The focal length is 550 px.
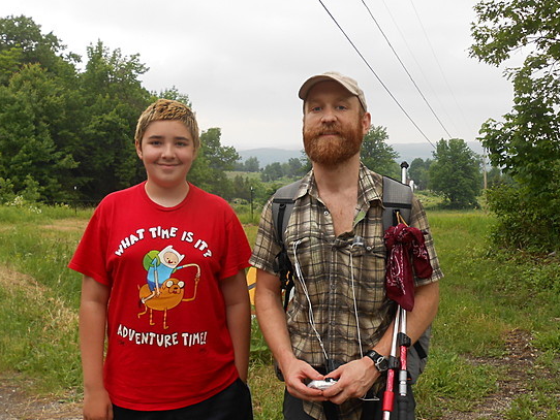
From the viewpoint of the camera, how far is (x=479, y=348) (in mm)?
6151

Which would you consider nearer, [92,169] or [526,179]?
[526,179]

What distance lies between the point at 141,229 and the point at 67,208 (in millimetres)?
27620

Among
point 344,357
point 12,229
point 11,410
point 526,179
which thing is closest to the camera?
point 344,357

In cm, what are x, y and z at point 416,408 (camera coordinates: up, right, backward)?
(-165, 114, -451)

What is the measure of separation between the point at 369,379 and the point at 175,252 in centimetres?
88

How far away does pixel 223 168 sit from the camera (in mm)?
74240

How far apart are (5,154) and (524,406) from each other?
39.8 m

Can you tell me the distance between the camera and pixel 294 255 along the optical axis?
84.1 inches

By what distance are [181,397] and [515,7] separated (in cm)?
985

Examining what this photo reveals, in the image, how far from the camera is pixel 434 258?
213 cm

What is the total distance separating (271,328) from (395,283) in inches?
21.2

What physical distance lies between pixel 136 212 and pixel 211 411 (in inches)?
34.0

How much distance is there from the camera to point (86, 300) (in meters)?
2.19

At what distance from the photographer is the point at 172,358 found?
212 centimetres

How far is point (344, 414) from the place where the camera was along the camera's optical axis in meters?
2.08

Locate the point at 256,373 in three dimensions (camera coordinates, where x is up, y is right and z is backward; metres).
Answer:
(-1.58, -0.23, -5.23)

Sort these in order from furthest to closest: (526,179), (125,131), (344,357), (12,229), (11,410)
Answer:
(125,131)
(12,229)
(526,179)
(11,410)
(344,357)

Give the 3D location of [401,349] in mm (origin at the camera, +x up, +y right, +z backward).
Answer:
(-517, 449, -2012)

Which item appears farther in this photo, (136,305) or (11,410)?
(11,410)

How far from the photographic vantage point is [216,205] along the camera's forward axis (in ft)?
7.63

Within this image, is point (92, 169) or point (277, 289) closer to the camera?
point (277, 289)

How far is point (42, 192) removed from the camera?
37554mm
